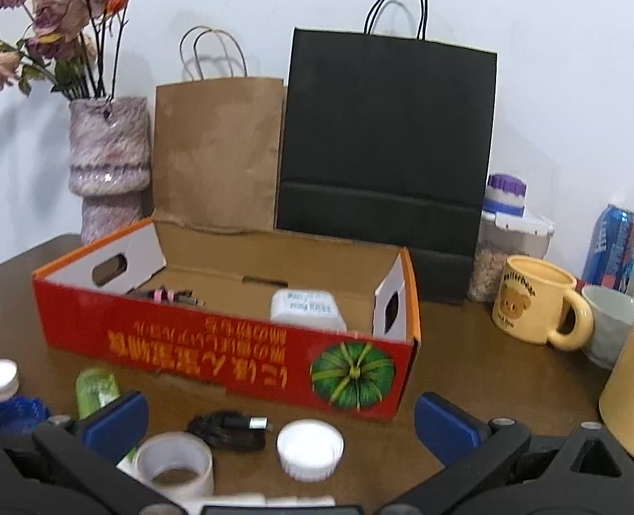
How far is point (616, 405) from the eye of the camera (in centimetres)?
27.5

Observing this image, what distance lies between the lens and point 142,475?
0.607ft

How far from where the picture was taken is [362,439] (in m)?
0.269

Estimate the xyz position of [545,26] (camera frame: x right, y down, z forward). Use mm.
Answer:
(363, -370, 491)

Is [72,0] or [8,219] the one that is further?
[8,219]

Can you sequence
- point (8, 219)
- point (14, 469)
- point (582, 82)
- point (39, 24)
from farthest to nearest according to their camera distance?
1. point (8, 219)
2. point (582, 82)
3. point (39, 24)
4. point (14, 469)

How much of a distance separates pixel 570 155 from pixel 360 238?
1.257 feet

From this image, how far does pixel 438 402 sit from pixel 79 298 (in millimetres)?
295

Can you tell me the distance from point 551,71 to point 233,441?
653mm

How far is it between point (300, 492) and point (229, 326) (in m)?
0.125

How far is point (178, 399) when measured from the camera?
0.287 meters

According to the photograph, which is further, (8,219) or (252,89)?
(8,219)

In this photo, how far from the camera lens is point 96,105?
49.0 cm

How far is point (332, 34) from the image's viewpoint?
456 mm

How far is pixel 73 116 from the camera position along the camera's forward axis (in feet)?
1.660

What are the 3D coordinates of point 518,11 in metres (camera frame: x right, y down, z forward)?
(0.316, -0.386, 0.492)

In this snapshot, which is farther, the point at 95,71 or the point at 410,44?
the point at 95,71

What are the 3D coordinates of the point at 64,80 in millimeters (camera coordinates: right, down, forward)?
(-378, -285, 497)

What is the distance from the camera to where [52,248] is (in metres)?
0.590

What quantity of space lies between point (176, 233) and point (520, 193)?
0.455 metres

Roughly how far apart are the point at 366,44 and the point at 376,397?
403 millimetres

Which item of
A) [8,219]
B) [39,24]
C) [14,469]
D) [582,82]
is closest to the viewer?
[14,469]

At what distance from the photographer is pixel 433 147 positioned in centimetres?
47.3
